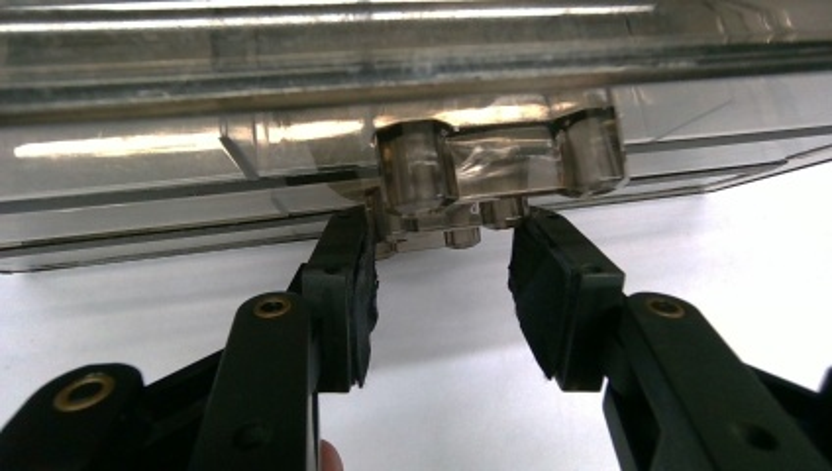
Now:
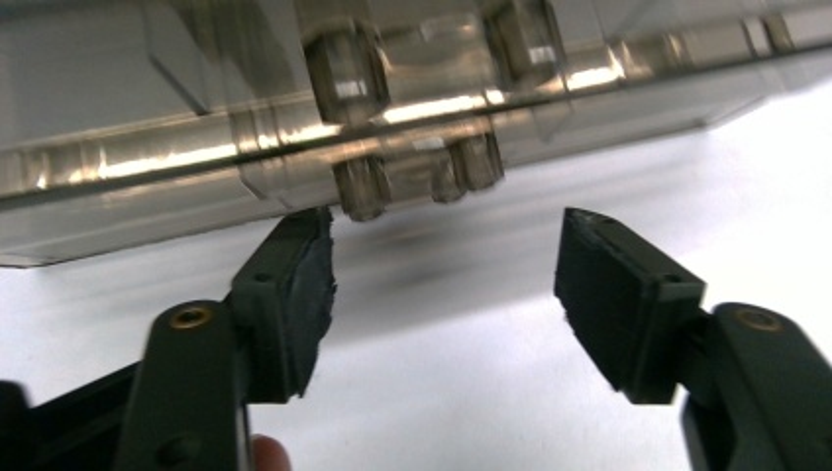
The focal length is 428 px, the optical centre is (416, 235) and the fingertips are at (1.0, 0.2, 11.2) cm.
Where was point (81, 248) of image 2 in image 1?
[77, 256]
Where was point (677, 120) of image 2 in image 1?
[683, 186]
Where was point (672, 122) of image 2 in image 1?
[677, 187]
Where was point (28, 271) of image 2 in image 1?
[12, 277]
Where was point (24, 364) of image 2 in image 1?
[2, 373]
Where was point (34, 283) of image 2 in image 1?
[17, 288]
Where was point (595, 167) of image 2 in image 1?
[598, 219]
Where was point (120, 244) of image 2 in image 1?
[120, 255]
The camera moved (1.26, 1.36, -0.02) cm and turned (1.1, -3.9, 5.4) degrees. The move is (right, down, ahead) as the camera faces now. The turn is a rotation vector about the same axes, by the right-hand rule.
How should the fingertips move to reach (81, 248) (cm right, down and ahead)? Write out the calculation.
Same point in image 1: (77, 256)
Lens distortion: small
With the camera's turn undone = (77, 256) rotated by (-1.1, 3.9, -5.4) degrees = (125, 292)
Disparity in x = 125 - 81 = 44 px
Pixels from centre = 125 - 416 = -291 px
Depth = (focal length · move right - pixels from centre · move ahead) / disparity = (428 · 1.26 - (-291) · (-0.02)) / 44 = (539.28 - 5.82) / 44 = 533.46 / 44 = 12.1 cm
Right of the camera = (x - centre x) · depth / focal length = (81 - 416) · 12.1 / 428 = -9.5 cm
Down from the camera = (y - centre y) · depth / focal length = (248 - 235) · 12.1 / 428 = 0.4 cm
From the fingertips = (right, down, depth) - fingertips = (-9.5, 0.4, 12.1) - (1.0, 0.2, 11.2) = (-10.5, 0.2, 0.9) cm
Between the fingers? no
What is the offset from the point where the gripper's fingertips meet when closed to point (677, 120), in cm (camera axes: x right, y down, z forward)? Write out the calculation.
Same point in image 1: (683, 186)
Lens distortion: small
With the camera's turn undone = (683, 186) rotated by (-1.1, 3.9, -5.4) degrees = (719, 165)
Disparity in y = 165 - 120 = 45 px
Pixels from centre = 165 - 235 = -70 px
Depth = (focal length · move down - pixels from centre · move ahead) / disparity = (428 · 1.36 - (-70) · (-0.02)) / 45 = (582.08 - 1.4) / 45 = 580.68 / 45 = 12.9 cm
Right of the camera = (x - centre x) · depth / focal length = (677 - 416) · 12.9 / 428 = 7.9 cm
Down from the camera = (y - centre y) · depth / focal length = (120 - 235) · 12.9 / 428 = -3.5 cm
From the fingertips = (right, down, depth) - fingertips = (7.9, -3.5, 12.9) - (1.0, 0.2, 11.2) = (6.9, -3.7, 1.7) cm
Between the fingers? no
